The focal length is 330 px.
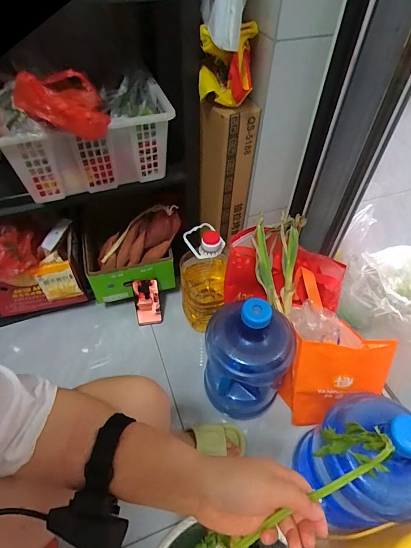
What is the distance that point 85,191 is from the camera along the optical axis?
76.7 cm

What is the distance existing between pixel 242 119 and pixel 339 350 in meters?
0.534

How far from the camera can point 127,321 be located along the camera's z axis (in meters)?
1.070

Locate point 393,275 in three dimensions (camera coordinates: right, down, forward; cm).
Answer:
(63.3, 0.5, 110.8)

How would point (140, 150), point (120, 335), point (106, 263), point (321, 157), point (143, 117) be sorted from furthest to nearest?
point (120, 335) > point (106, 263) > point (321, 157) > point (140, 150) > point (143, 117)

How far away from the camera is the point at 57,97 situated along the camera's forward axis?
0.495 metres

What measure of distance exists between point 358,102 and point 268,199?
300mm

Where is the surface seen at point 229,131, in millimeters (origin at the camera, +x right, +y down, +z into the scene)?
(52, -306, 709)

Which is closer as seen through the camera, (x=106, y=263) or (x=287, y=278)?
(x=287, y=278)

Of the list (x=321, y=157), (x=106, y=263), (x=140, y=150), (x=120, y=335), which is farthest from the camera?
(x=120, y=335)

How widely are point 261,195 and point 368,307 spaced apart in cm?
52.6

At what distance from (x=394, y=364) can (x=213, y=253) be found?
2.099ft

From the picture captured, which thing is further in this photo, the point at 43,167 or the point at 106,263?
the point at 106,263

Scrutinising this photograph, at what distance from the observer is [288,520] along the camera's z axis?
341 mm

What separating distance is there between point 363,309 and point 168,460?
36.88 inches

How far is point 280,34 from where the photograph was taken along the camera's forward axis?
0.608m

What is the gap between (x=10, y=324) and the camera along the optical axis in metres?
1.061

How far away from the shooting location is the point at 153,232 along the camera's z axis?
0.945 meters

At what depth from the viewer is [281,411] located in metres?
0.874

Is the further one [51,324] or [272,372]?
[51,324]

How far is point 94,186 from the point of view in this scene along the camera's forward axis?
766mm

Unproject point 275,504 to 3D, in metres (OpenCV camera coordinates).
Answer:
(0.062, 0.206, 0.295)

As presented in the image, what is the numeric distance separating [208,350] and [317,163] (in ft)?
1.781
